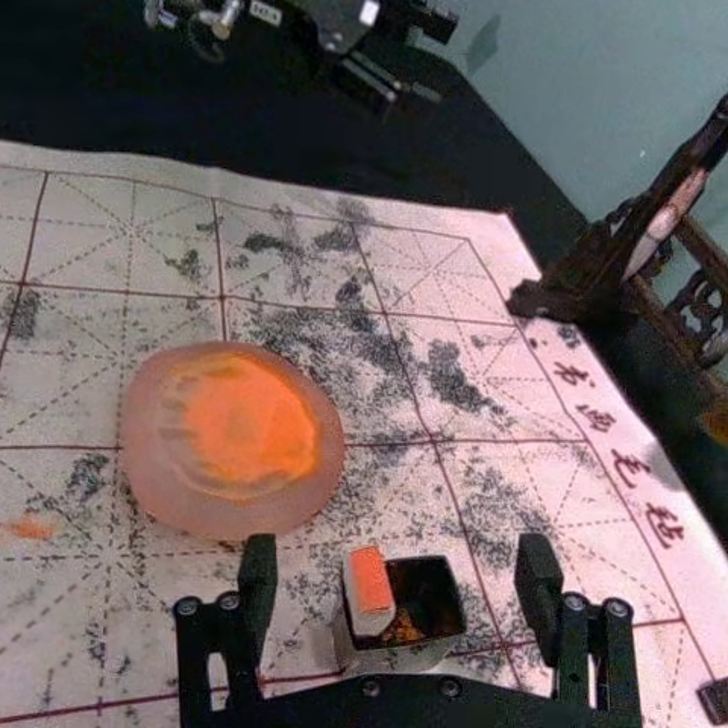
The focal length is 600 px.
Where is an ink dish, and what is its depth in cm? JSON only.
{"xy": [149, 483], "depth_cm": 23.1}
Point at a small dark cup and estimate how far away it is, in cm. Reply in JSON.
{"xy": [396, 662], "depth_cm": 19.7}
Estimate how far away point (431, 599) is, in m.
0.199
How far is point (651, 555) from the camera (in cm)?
29.6
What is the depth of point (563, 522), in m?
0.295
